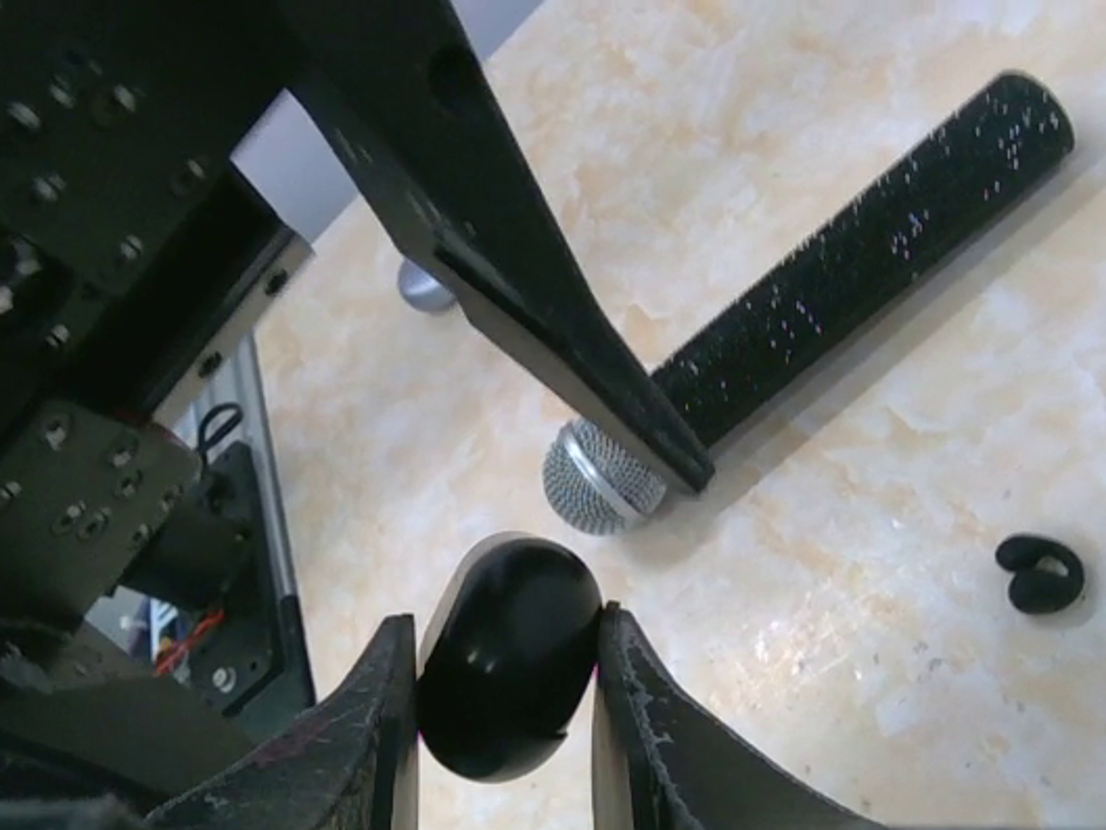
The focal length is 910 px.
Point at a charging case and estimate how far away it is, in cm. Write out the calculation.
Position in the image: (502, 665)
Edges: (458, 774), (556, 543)
Size in pixels = √((556 − 458)² + (774 − 543)²) = 251 px
Actual size ≈ 3.8 cm
Distance = focal length × actual size / size in pixels = 910 × 3.8 / 251 = 13.8 cm
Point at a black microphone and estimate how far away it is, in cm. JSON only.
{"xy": [847, 262], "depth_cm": 33.4}
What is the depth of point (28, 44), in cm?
9.6
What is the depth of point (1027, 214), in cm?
33.3
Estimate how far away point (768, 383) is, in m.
0.347
